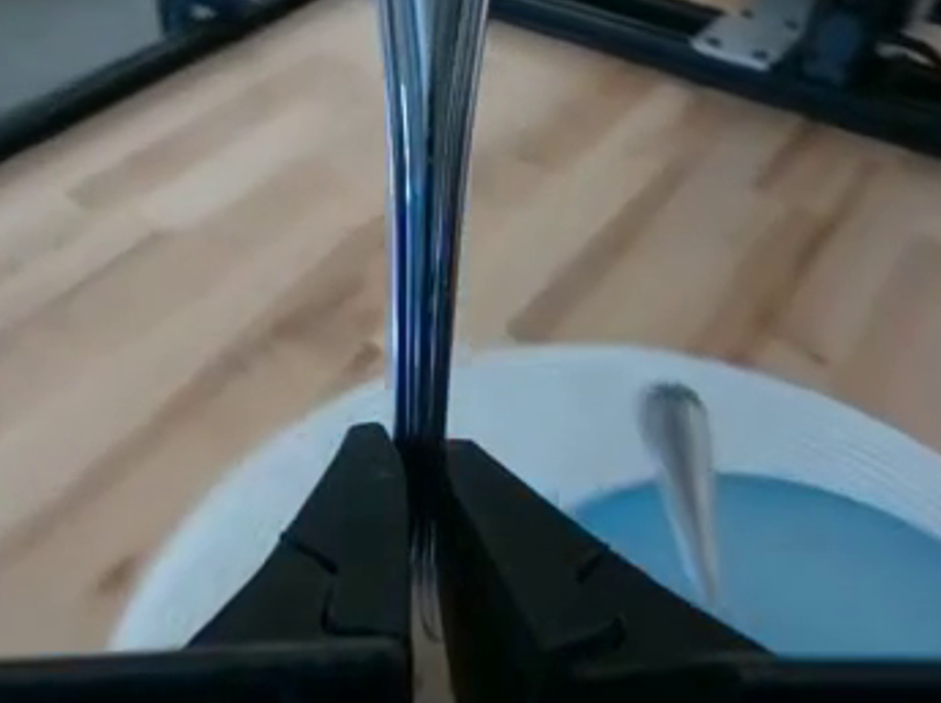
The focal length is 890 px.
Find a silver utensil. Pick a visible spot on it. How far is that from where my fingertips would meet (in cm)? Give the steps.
Where the fingertips would meet: pixel (430, 475), depth ≈ 11.0 cm
Silver utensil: pixel (672, 412), depth ≈ 27.0 cm
Forward = object depth - fingertip depth = 27.0 - 11.0 = 16.0 cm
Right of the fingertips ≈ 8.9 cm
Down from the fingertips ≈ 0.9 cm
Distance = sqrt(forward^2 + right^2 + down^2) = sqrt(16.0^2 + 8.9^2 + 0.9^2) = 18.3 cm
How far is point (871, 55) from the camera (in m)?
0.52
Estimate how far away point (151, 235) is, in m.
0.48
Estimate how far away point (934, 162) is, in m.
0.50
